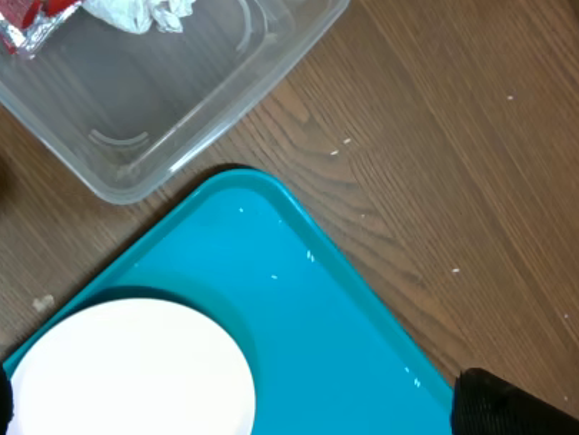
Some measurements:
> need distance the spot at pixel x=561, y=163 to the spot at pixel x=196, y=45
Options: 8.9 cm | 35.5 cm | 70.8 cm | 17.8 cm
35.5 cm
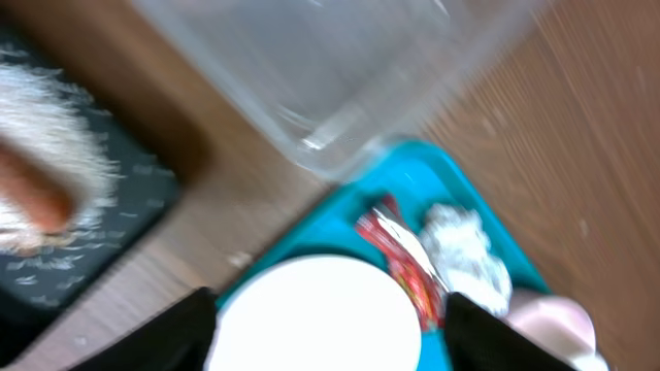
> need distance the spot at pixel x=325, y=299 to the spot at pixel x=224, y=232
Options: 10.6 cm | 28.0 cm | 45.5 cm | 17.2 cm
10.6 cm
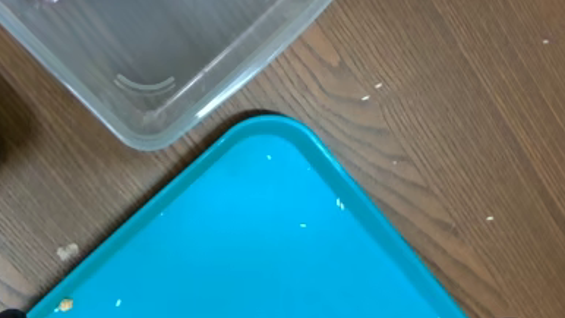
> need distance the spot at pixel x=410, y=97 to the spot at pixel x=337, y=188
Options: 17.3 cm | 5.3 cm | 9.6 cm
9.6 cm
